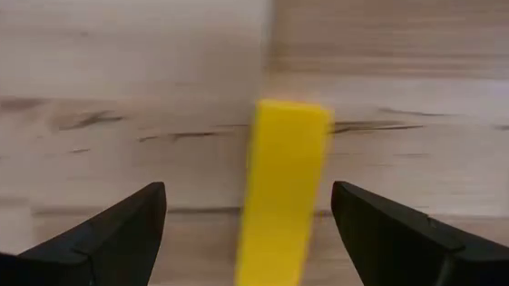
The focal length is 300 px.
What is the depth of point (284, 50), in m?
0.111
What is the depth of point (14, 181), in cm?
13.1
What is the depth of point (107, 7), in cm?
10.9
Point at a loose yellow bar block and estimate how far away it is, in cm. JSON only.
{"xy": [281, 197], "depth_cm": 11.6}
